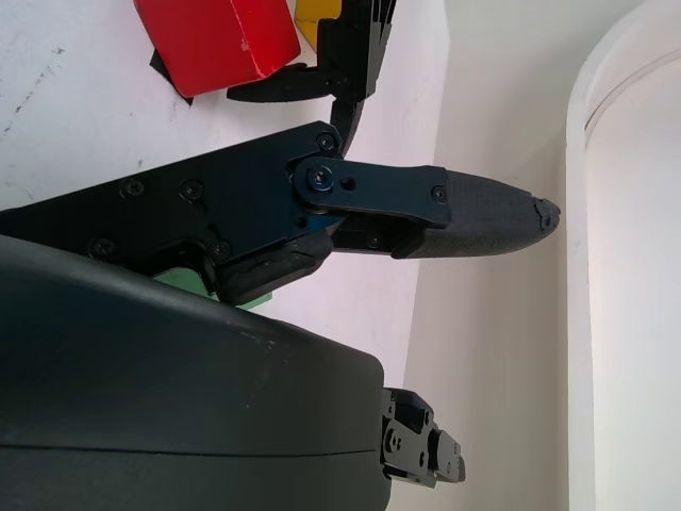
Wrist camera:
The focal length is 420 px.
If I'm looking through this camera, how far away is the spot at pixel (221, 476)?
~6.6 centimetres.
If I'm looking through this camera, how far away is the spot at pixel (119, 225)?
~7.5 centimetres.
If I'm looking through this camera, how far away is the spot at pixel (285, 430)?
~7.6 centimetres.
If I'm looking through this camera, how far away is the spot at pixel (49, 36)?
~14.8 centimetres.
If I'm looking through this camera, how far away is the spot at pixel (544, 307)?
~60.3 centimetres.
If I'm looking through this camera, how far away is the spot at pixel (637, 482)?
~51.5 centimetres.
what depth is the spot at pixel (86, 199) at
~7.3 centimetres.
